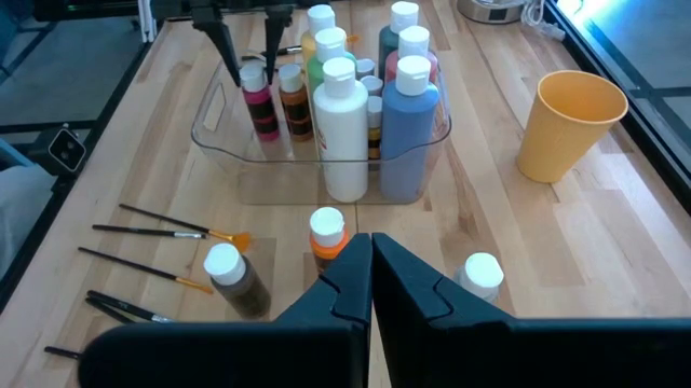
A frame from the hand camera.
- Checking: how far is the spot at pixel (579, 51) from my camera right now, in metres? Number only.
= 0.538
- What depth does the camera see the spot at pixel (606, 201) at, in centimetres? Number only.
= 39.1
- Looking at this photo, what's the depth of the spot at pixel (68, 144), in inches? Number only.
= 17.3
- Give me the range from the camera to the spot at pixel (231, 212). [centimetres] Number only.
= 41.0
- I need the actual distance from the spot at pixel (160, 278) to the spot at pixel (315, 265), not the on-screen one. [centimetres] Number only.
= 16.4
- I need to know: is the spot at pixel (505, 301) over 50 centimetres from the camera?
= no
